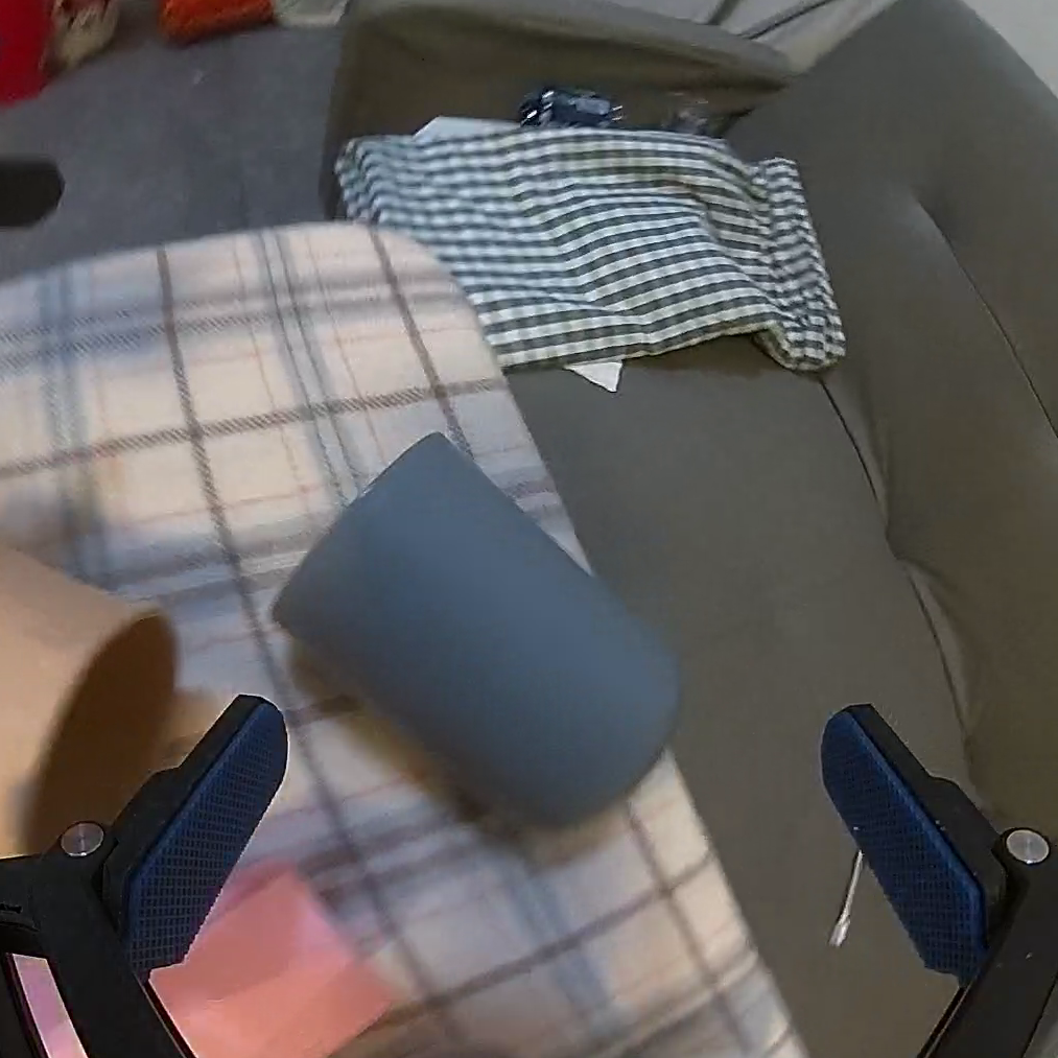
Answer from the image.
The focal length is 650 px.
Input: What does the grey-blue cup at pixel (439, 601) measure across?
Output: 6.2 cm
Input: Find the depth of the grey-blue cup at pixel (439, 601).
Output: 14.5 cm
